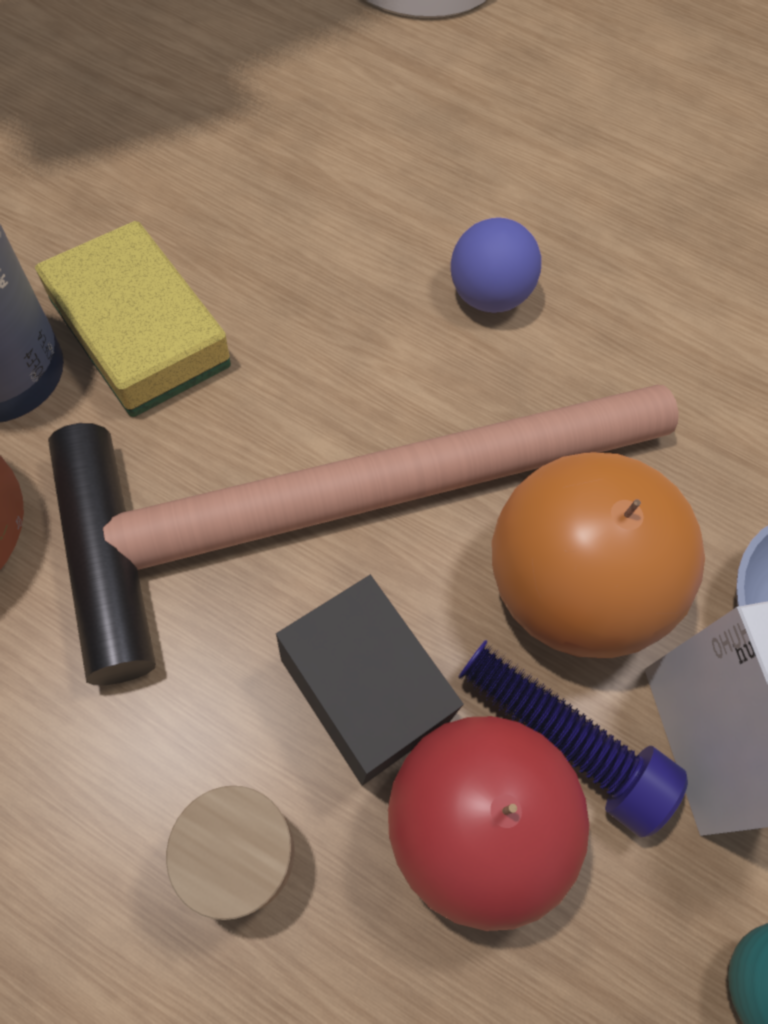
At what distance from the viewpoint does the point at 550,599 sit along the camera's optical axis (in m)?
0.288

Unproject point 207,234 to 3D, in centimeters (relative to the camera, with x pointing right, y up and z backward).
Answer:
(-9.6, 15.0, -42.6)

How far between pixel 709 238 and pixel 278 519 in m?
0.304

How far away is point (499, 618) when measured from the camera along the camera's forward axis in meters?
0.344

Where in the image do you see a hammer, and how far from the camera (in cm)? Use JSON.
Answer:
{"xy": [288, 504], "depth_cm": 33.4}

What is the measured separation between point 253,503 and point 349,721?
10.2 centimetres

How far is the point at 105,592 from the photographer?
30.9 centimetres

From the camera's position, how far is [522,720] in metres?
0.310

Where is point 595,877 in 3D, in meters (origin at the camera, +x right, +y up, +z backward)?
(0.081, -0.140, -0.302)

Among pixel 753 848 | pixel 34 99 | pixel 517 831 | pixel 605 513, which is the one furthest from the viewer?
pixel 34 99

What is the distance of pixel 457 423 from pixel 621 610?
139 mm

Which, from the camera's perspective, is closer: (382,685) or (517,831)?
(517,831)

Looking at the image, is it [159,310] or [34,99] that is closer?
[159,310]

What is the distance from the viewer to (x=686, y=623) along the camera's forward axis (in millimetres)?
349

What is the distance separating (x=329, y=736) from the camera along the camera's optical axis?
1.041 feet

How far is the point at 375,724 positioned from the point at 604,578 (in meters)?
0.097

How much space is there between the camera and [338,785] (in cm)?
31.0

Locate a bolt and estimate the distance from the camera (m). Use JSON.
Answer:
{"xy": [610, 763], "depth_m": 0.298}

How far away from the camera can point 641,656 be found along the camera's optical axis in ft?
1.118
